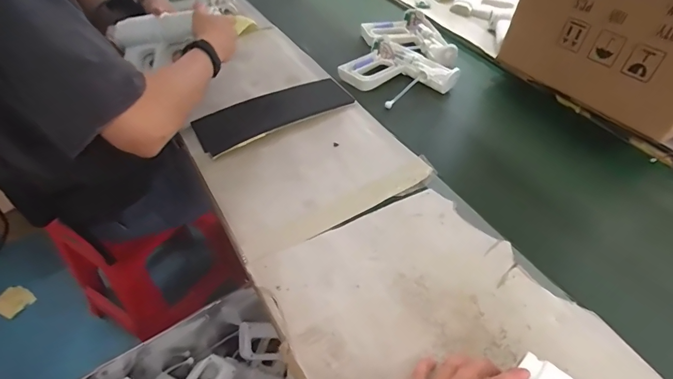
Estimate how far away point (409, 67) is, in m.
0.831
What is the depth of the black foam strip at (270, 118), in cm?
75.0
